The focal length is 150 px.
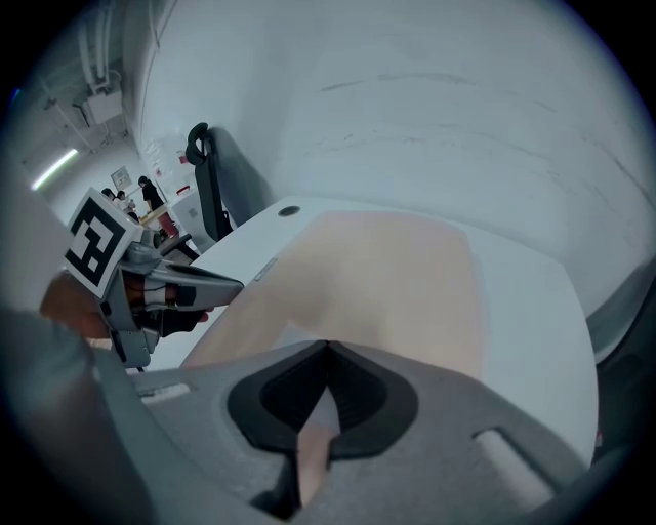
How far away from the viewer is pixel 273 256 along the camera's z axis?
314mm

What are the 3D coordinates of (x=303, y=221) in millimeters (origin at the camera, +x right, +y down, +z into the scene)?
(-66, -103, 390)

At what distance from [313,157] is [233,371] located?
0.517 meters

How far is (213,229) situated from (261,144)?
1.571 feet

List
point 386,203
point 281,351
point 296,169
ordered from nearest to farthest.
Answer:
1. point 281,351
2. point 386,203
3. point 296,169

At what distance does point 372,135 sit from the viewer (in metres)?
0.303

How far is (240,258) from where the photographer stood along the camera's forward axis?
32.5 centimetres

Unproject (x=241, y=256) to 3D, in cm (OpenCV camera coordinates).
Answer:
(-20.3, -1.1, 32.9)

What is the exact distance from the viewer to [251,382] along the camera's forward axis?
5.1 cm

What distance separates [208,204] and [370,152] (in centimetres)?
74.1

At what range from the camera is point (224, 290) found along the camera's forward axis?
0.157m

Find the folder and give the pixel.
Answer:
[399, 276]

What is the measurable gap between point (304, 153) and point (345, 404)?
556 mm

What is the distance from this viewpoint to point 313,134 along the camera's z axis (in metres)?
0.367

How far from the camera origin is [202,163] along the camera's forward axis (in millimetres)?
516

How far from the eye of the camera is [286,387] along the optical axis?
0.200ft

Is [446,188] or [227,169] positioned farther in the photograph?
[227,169]

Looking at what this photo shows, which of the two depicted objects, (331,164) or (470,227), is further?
(331,164)
